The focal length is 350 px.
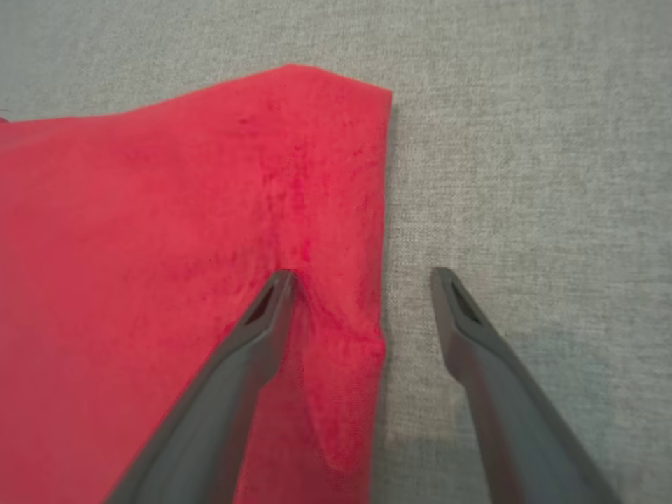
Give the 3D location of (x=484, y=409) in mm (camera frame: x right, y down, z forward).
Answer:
(30, 32, 68)

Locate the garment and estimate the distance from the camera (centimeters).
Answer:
[111,280], 13.6 centimeters

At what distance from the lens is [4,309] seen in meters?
0.149

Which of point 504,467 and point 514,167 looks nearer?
point 504,467

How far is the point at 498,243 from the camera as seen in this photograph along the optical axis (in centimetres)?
10.1

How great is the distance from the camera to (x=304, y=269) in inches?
4.47

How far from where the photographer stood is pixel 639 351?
3.39 inches

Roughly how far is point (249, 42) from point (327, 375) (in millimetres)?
139

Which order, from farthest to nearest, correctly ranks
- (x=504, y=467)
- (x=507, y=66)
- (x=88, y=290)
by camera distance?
(x=88, y=290), (x=507, y=66), (x=504, y=467)

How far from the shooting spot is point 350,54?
129 millimetres

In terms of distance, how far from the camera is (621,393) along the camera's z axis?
86mm

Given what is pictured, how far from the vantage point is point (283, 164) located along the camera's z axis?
0.407 ft

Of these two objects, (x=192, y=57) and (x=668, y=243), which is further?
(x=192, y=57)

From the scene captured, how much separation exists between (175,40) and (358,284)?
150mm

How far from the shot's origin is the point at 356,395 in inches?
4.05

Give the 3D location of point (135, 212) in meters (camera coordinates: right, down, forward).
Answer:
(-0.081, -0.016, 0.140)

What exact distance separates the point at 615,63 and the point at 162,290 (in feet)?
0.559

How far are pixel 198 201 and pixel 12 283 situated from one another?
0.322 ft
